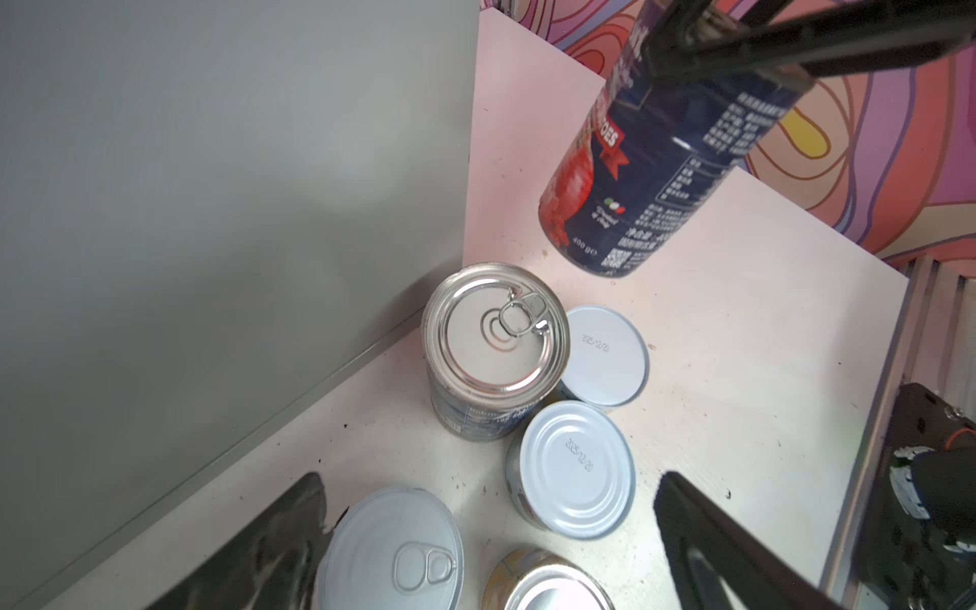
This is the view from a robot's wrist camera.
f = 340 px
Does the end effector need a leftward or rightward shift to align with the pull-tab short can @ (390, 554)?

left

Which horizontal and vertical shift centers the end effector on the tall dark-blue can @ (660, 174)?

7.0 centimeters to the right, 6.8 centimeters up

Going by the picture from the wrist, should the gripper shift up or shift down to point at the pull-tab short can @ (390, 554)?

down

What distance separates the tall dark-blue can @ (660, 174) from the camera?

approximately 13.8 centimeters

